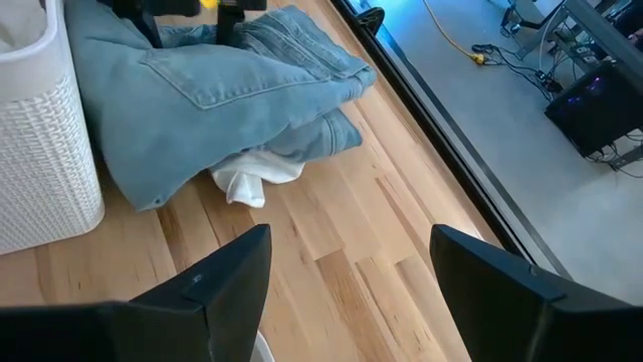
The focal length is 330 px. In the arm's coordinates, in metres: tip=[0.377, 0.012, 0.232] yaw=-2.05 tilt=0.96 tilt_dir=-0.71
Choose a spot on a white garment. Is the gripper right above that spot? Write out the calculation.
White garment: pixel (255, 166)
Spot straight below the gripper: (258, 332)
Error right in the picture ≈ -0.027 m
Error up in the picture ≈ 0.156 m
Picture right, in the arm's axes = (cos(yaw), sin(yaw)) = (cos(-2.05), sin(-2.05)) = (-0.461, -0.887)
Picture up, in the arm's axes = (-sin(yaw), cos(yaw)) = (0.887, -0.461)
Move = error right × picture right + error up × picture up = -0.027 × (-0.461, -0.887) + 0.156 × (0.887, -0.461) = (0.151, -0.048) m
Goal = tip + move = (0.377, 0.012) + (0.151, -0.048) = (0.528, -0.036) m
Length of the move = √(0.151² + (-0.048)²) = 0.158 m
Lined up (within 0.02 m)? 0.158 ≥ 0.02, so no
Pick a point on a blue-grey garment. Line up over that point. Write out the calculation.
Blue-grey garment: pixel (191, 102)
Spot straight below the gripper: (258, 332)
Error right in the picture ≈ -0.091 m
Error up in the picture ≈ 0.159 m
Picture right, in the arm's axes = (cos(yaw), sin(yaw)) = (cos(-2.05), sin(-2.05)) = (-0.461, -0.887)
Picture up, in the arm's axes = (-sin(yaw), cos(yaw)) = (0.887, -0.461)
Move = error right × picture right + error up × picture up = -0.091 × (-0.461, -0.887) + 0.159 × (0.887, -0.461) = (0.183, 0.007) m
Goal = tip + move = (0.377, 0.012) + (0.183, 0.007) = (0.560, 0.019) m
Length of the move = √(0.183² + 0.007²) = 0.183 m
Lined up before moving (within 0.02 m)? 0.183 ≥ 0.02, so no
